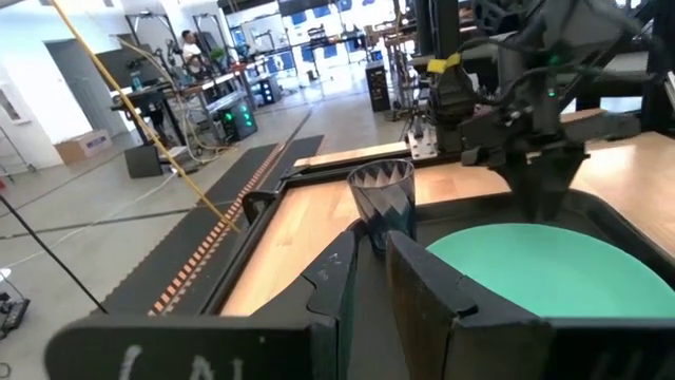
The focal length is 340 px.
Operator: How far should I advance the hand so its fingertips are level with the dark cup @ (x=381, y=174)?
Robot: 15.1in
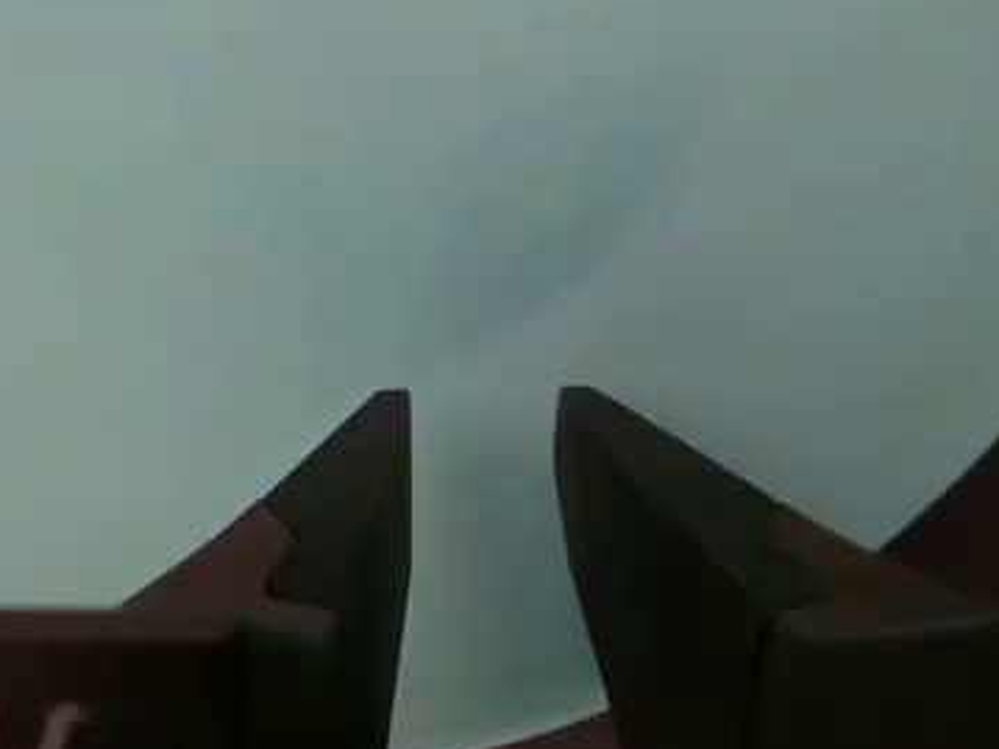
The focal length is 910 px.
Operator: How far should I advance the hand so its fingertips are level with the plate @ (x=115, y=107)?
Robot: 1.0in
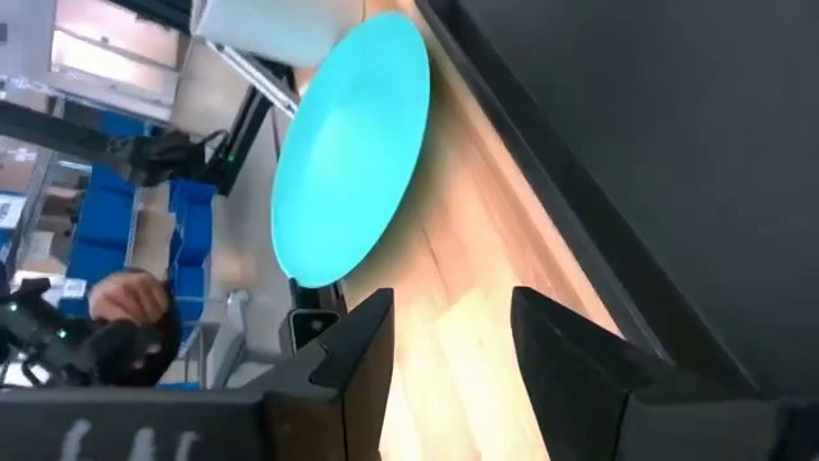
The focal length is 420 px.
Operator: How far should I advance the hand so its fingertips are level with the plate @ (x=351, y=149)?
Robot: 11.9in
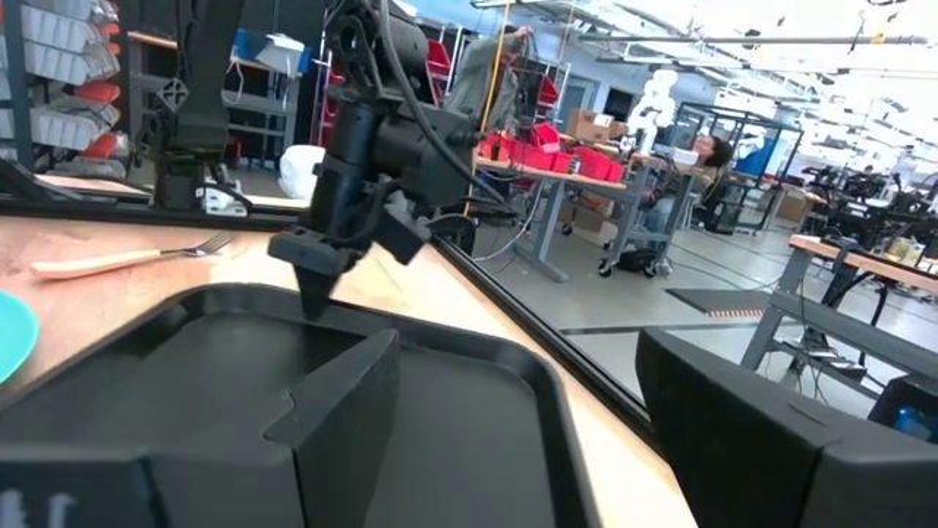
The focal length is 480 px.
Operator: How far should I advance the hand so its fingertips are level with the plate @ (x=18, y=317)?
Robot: 7.8in
